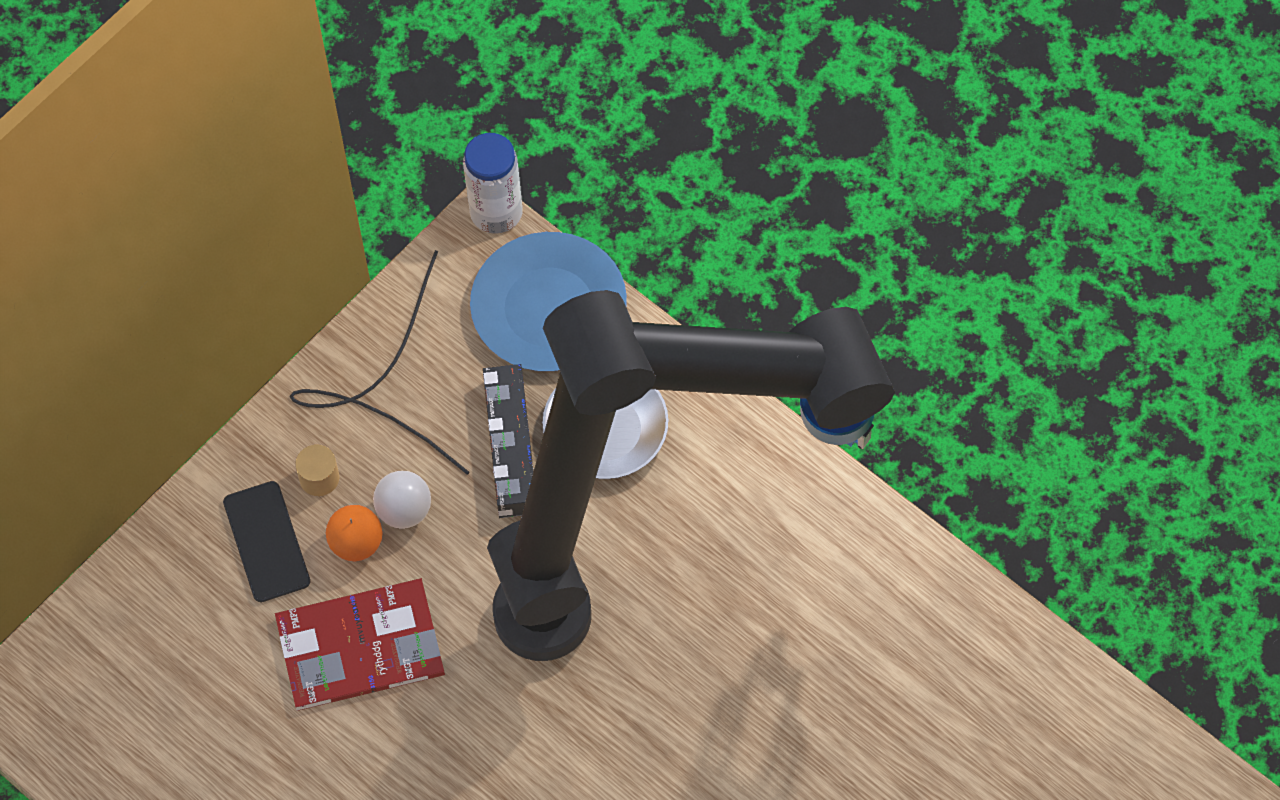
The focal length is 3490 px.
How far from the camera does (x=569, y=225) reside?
5.084 m

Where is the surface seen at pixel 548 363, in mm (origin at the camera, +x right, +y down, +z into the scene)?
(-111, -44, 4218)

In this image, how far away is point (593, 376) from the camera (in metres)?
3.483

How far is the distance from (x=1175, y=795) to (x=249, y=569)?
3.645 feet

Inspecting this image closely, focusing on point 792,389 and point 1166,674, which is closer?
point 792,389

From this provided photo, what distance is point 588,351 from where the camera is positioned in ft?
11.460

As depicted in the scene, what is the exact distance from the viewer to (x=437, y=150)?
202.47 inches

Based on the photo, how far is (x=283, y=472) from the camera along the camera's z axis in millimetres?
4182

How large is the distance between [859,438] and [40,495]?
4.286ft

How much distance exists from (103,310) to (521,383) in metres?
0.605

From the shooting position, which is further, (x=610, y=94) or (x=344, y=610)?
(x=610, y=94)

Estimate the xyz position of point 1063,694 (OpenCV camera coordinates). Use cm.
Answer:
(49.1, 34.1, 403.8)

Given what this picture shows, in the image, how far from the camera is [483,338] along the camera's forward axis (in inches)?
166.55

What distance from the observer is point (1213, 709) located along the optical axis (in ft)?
15.552

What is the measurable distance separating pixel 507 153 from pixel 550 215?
89.7cm

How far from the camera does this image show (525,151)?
5139mm

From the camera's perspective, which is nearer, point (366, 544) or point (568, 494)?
point (568, 494)
